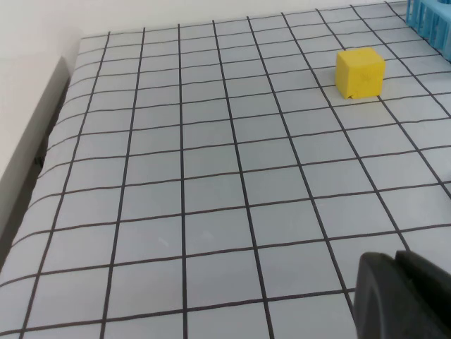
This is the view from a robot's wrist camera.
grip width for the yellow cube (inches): 1.9
